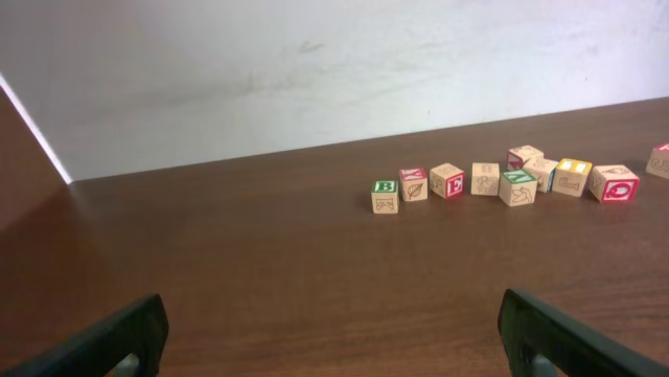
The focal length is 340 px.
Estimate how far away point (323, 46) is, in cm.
53.9
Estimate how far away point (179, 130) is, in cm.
60.8
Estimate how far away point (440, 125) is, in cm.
61.1
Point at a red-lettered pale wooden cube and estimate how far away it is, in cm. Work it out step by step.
Pixel: (614, 181)
Edge pixels: (614, 165), (614, 201)
Apparent span = 201 - 165 = 36 px
True span ≈ 3.9 cm
Distance = focal length × true span / apparent span = 340 × 3.9 / 36 = 36.8 cm
